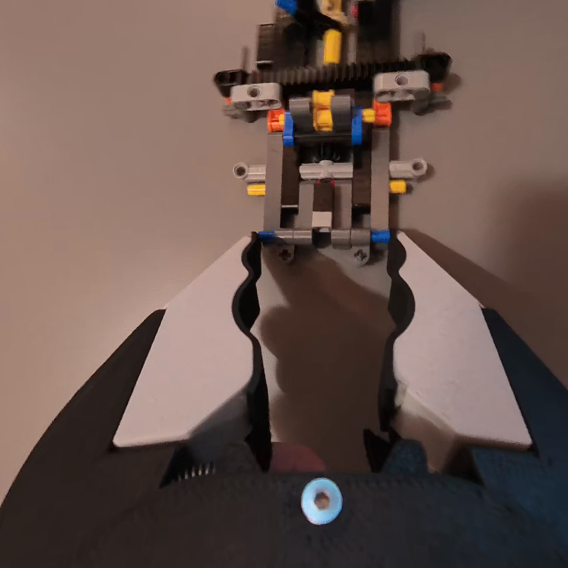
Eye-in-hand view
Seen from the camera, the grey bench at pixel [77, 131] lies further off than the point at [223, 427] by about 114 mm.
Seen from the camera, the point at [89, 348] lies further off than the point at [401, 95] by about 39 mm.
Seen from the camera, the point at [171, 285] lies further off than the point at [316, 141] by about 24 mm.
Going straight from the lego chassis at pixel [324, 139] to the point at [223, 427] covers 120 mm.
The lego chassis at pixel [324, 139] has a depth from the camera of 141 mm.
